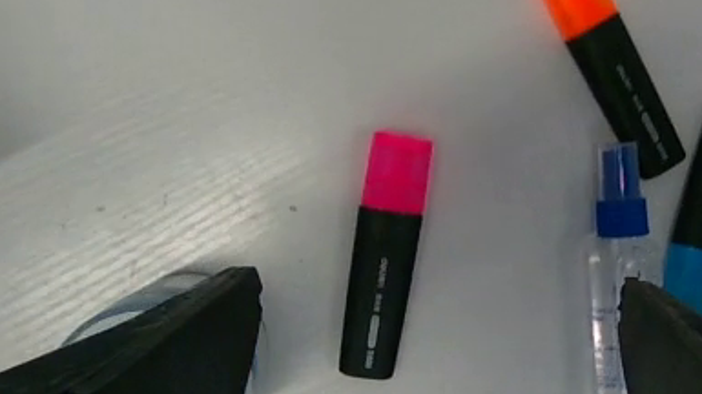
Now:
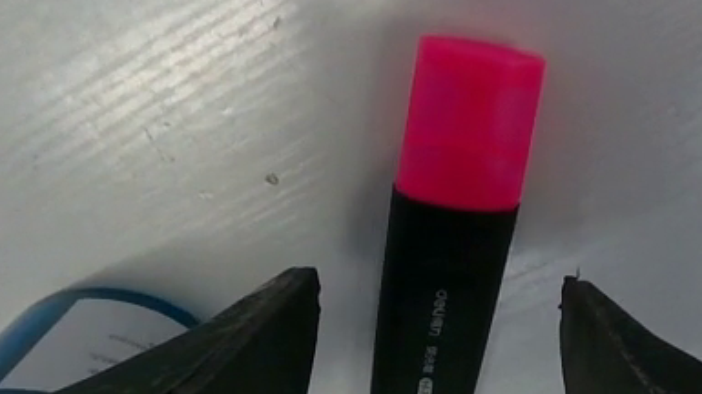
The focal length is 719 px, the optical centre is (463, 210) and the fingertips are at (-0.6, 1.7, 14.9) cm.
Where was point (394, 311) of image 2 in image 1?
[358, 273]
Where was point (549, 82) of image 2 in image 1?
[437, 152]
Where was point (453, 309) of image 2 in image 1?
[390, 269]
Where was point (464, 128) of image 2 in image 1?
[395, 172]
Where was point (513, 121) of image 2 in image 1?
[419, 170]
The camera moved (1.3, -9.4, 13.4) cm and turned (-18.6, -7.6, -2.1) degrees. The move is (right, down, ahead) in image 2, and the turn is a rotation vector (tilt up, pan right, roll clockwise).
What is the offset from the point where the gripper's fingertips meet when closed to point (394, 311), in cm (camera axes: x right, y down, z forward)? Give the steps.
In image 1: (358, 273)
Lens distortion: small
Corrected for the turn = (358, 273) rotated by (18.6, 7.6, 2.1) degrees = (456, 34)
Disparity in y = 34 − 311 = -277 px
Pixels from centre = 34 − 210 = -176 px
Depth = (focal length × move down − pixels from centre × move ahead) / disparity = (719 × (-9.4) − (-176) × 13.4) / (-277) = (-6758.6 − (-2358.4)) / (-277) = -4400.2 / (-277) = 15.9 cm
Right of the camera = (x − centre x) × depth / focal length = (394 − 463) × 15.9 / 719 = -1.5 cm
Down from the camera = (y − centre y) × depth / focal length = (311 − 210) × 15.9 / 719 = 2.2 cm
From the fingertips = (right, down, depth) − fingertips = (-1.5, 2.2, 15.9) − (-0.6, 1.7, 14.9) = (-0.9, 0.5, 1.0) cm
Would the fingertips close on that exact spot? maybe
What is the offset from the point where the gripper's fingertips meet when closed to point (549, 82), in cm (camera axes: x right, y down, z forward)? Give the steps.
In image 1: (437, 152)
Lens distortion: small
Corrected for the turn = (437, 152) rotated by (18.6, 7.6, 2.1) degrees = (542, -99)
Disparity in y = -99 − 82 = -181 px
Pixels from centre = -99 − 210 = -309 px
Depth = (focal length × move down − pixels from centre × move ahead) / disparity = (719 × (-9.4) − (-309) × 13.4) / (-181) = (-6758.6 − (-4140.6)) / (-181) = -2618 / (-181) = 14.5 cm
Right of the camera = (x − centre x) × depth / focal length = (549 − 463) × 14.5 / 719 = 1.7 cm
Down from the camera = (y − centre y) × depth / focal length = (82 − 210) × 14.5 / 719 = -2.6 cm
From the fingertips = (right, down, depth) − fingertips = (1.7, -2.6, 14.5) − (-0.6, 1.7, 14.9) = (2.3, -4.3, -0.4) cm
Would the fingertips close on that exact spot? no
